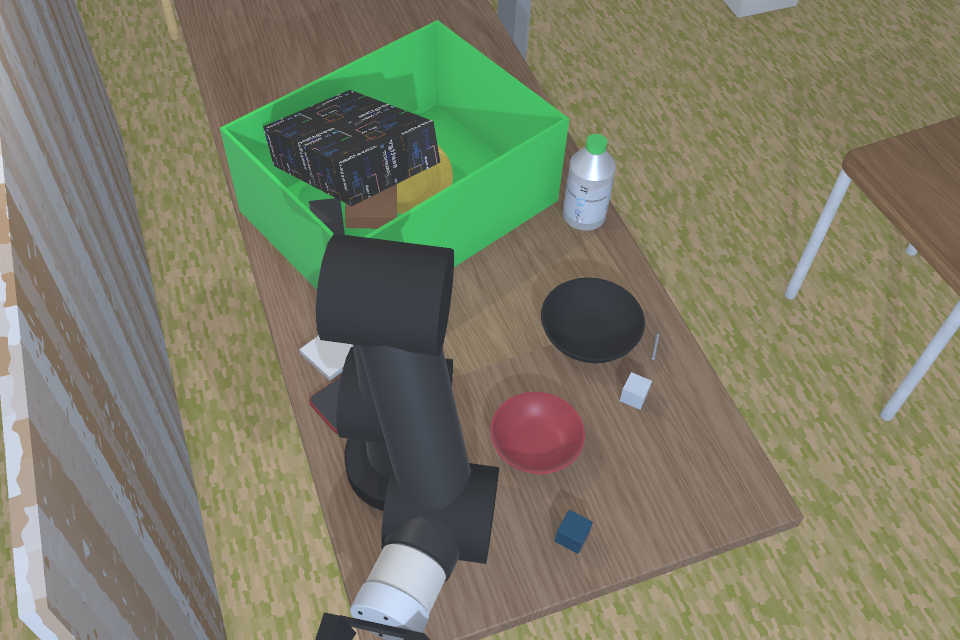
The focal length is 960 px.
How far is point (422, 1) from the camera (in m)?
1.833
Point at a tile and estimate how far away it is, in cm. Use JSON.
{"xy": [326, 356], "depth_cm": 131.9}
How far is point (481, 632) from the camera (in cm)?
111.1
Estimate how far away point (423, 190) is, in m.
1.465
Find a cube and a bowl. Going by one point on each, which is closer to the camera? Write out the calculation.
Cube: at (573, 531), depth ≈ 115.0 cm
Bowl: at (592, 320), depth ≈ 137.9 cm
Depths: 115.0 < 137.9
Closer to the camera: cube
